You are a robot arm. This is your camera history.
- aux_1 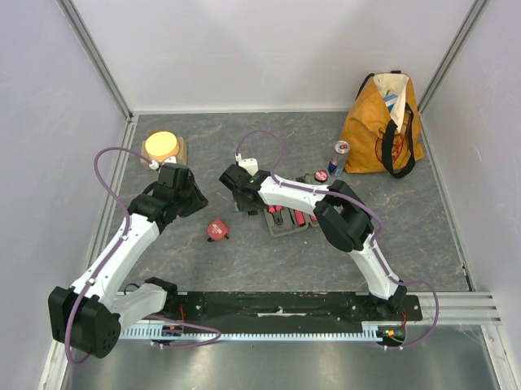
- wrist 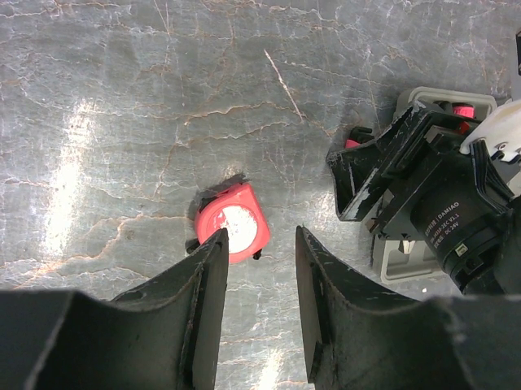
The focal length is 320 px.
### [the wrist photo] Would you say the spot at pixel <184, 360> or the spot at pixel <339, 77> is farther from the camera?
spot at pixel <339, 77>

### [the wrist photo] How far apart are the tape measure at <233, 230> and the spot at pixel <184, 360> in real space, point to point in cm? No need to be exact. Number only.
20

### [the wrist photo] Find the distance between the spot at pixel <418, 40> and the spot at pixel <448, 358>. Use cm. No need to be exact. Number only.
35

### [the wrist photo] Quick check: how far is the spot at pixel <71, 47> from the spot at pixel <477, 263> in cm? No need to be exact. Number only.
28

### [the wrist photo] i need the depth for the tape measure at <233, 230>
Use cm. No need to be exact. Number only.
26

